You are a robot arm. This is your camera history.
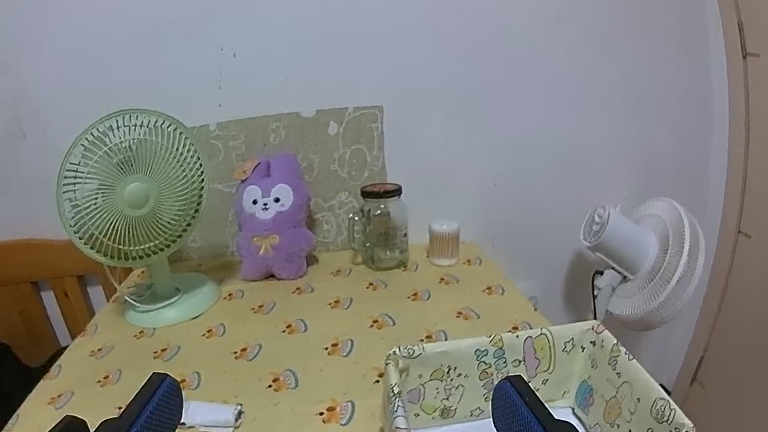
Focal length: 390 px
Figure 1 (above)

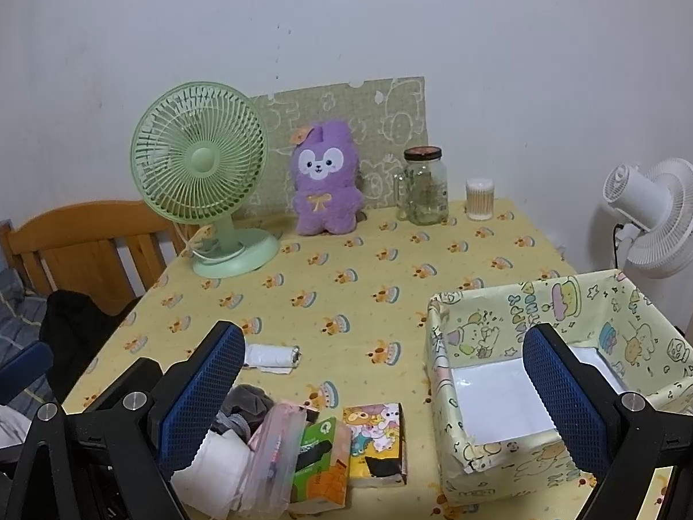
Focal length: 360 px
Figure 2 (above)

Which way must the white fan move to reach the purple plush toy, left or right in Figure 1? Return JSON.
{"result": "left"}
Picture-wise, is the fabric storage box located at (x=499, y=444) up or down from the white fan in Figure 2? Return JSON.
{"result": "down"}
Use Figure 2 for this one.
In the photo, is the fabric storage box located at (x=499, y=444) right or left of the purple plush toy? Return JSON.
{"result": "right"}
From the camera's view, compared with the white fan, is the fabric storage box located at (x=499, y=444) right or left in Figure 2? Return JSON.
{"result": "left"}
